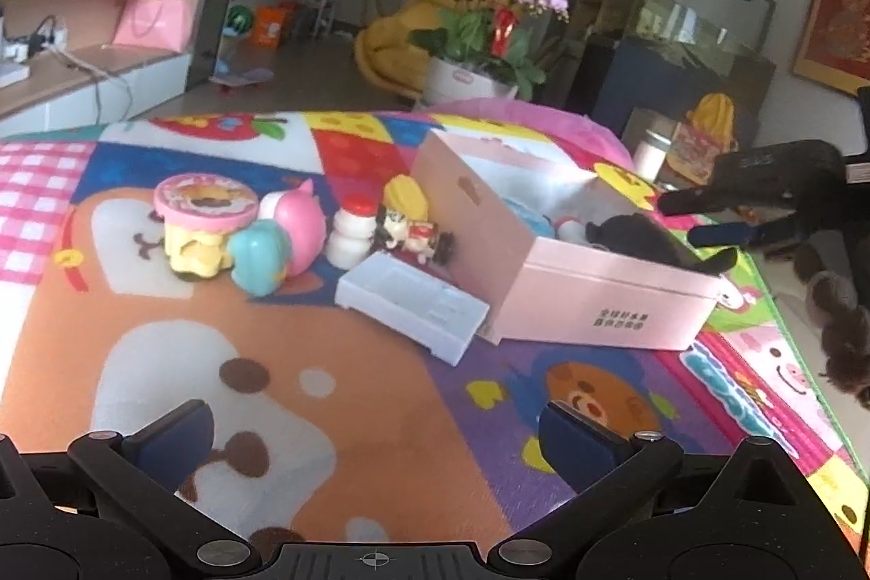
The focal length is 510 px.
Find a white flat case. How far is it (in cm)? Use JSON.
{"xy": [414, 308], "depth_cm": 26.5}
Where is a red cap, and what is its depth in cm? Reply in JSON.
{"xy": [358, 204], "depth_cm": 29.8}
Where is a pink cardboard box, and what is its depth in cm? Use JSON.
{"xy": [598, 301], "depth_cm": 29.8}
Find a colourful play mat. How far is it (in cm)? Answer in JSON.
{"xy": [304, 390], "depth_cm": 21.9}
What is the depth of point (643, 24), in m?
2.181
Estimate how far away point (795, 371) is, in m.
0.416
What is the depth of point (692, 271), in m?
0.312
